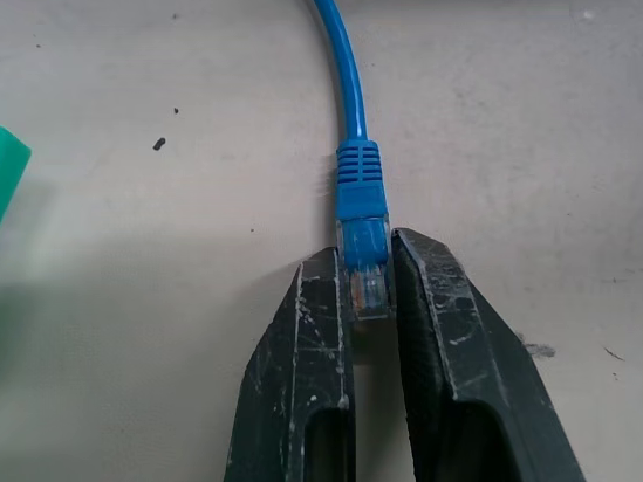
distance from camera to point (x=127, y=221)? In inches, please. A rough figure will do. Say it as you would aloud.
Five inches
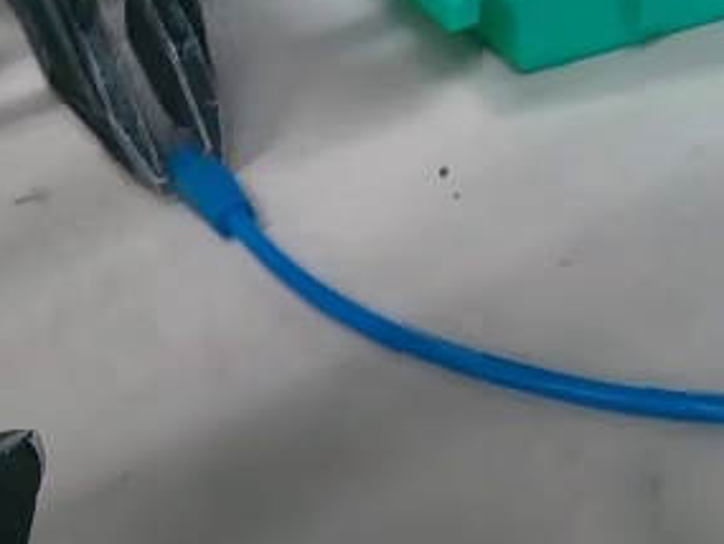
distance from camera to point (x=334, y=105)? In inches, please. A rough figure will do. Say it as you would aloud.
Ten inches
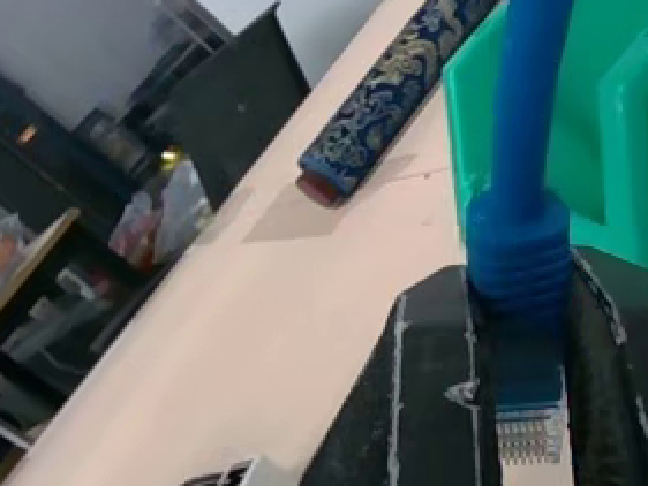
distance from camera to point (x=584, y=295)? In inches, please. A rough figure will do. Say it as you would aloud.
Three inches
